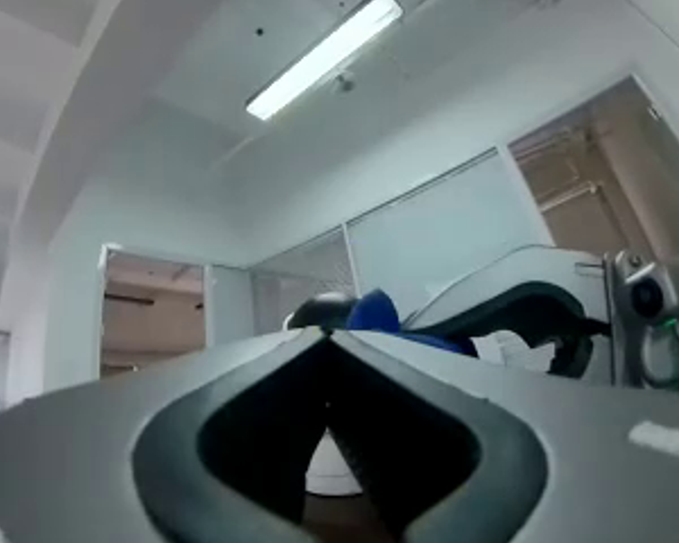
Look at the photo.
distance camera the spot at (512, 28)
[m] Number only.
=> 1.980
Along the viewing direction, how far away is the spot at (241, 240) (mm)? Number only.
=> 3446
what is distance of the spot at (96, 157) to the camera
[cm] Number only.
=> 113.0
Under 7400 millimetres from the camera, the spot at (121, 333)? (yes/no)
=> yes
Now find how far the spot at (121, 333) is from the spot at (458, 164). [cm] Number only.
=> 458.7
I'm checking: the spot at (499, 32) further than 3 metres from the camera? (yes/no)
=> no
